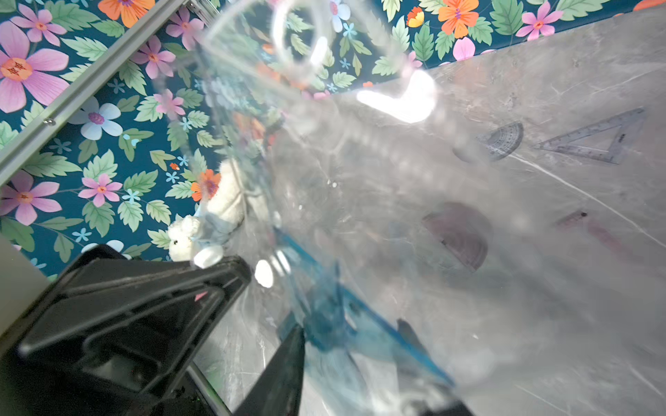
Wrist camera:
Relative to the camera, is the surface at (193, 113) nearer than the surface at (476, 159)?
No.
The surface at (558, 267) and the surface at (181, 117): which is further from the camera?
The surface at (181, 117).
whether the surface at (65, 404) is farther from the viewer than the surface at (89, 193)
No.
Any idea how far the surface at (193, 113) is from the surface at (89, 193)? Round it.
Roughly 12 inches.
The surface at (202, 96) is how far from the camera? Round it.
Roughly 26 inches.
